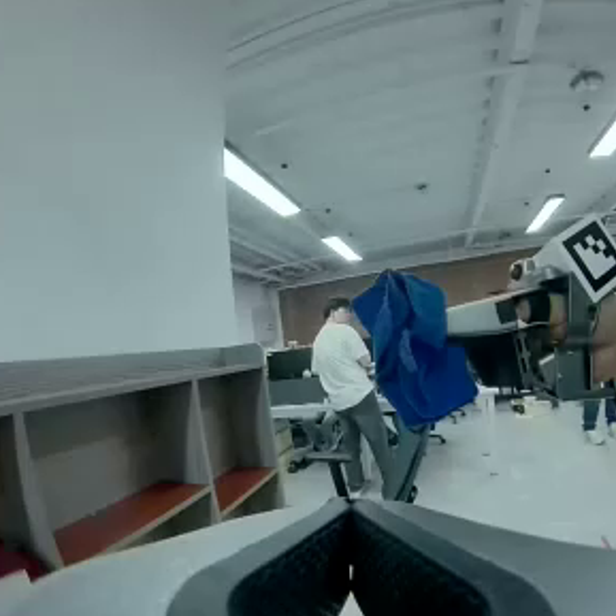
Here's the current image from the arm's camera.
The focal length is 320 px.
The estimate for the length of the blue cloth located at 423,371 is 13.0 cm.
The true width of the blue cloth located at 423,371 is 5.9 cm.
